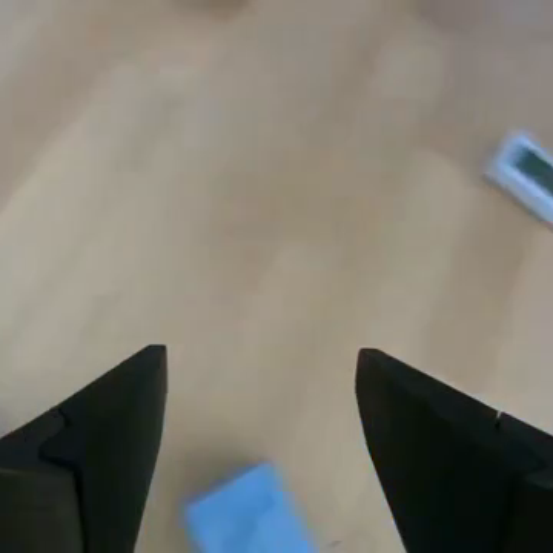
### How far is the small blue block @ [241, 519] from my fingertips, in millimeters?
131 mm

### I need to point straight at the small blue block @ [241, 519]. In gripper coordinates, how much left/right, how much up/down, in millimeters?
2 mm to the right and 113 mm down

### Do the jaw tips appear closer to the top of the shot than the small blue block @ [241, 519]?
yes

